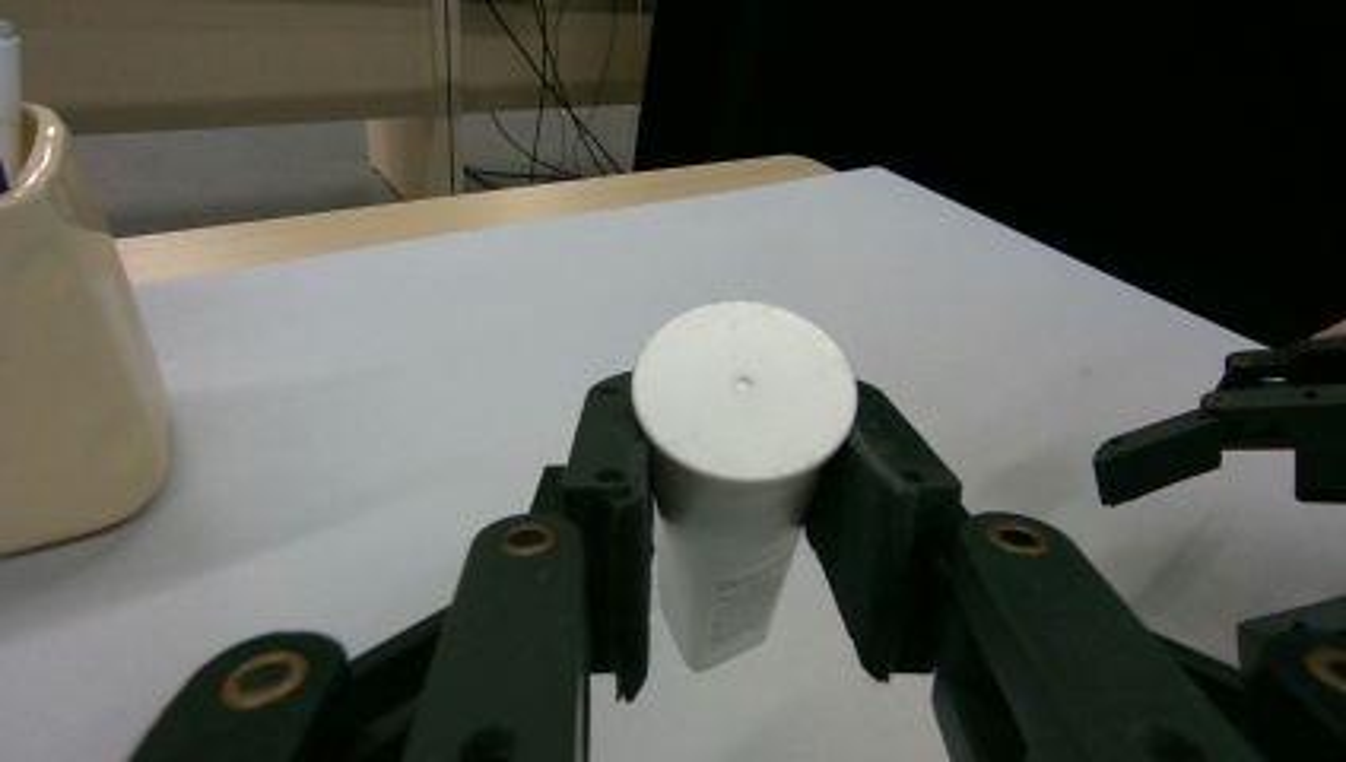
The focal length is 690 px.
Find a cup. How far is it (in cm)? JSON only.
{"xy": [80, 385], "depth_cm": 18.8}
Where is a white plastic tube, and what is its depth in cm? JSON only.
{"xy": [741, 379], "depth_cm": 9.1}
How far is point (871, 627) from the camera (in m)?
0.081
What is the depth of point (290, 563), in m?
0.224
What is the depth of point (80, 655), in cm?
19.0
